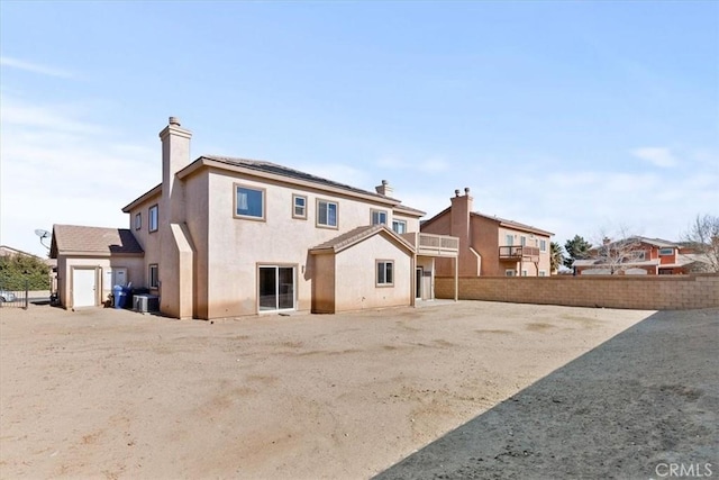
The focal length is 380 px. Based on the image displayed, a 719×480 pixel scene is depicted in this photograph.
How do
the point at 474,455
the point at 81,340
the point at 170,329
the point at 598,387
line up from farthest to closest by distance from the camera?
the point at 170,329, the point at 81,340, the point at 598,387, the point at 474,455

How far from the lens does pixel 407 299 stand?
20.2 meters

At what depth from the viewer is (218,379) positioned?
266 inches

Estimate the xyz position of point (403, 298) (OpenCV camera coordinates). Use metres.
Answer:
(2.34, 3.08, 20.08)

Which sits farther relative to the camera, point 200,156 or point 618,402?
point 200,156

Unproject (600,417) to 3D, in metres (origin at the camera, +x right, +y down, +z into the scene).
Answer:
(2.98, 2.20, 4.72)

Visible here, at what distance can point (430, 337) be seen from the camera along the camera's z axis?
10.9 metres

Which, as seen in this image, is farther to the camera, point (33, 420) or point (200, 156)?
point (200, 156)

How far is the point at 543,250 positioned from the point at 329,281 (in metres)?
27.6

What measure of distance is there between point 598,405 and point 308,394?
4.12 meters

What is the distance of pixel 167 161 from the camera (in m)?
16.7

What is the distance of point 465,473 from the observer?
11.5 ft

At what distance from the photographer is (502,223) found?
30031 millimetres

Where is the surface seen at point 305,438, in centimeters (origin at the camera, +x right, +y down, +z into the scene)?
(-63, 230, 440)

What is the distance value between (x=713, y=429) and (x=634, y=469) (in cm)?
139

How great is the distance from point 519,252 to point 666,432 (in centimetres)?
2790

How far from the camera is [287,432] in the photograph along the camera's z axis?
4.59 meters

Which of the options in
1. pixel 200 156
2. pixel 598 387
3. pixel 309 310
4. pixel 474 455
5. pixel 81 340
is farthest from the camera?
pixel 309 310

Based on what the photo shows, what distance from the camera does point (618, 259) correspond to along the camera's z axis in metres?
39.4

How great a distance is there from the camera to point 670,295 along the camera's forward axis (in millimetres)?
17812

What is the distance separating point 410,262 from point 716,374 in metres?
14.9

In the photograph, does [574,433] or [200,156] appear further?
[200,156]

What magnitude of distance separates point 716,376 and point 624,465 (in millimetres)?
3904
